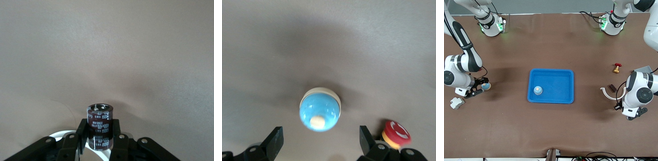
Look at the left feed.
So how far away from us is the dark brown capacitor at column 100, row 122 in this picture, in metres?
It's roughly 0.138 m from the lens.
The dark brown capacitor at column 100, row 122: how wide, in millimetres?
Something like 27 mm.
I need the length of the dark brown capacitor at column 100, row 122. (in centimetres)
It comes to about 5.1 cm.
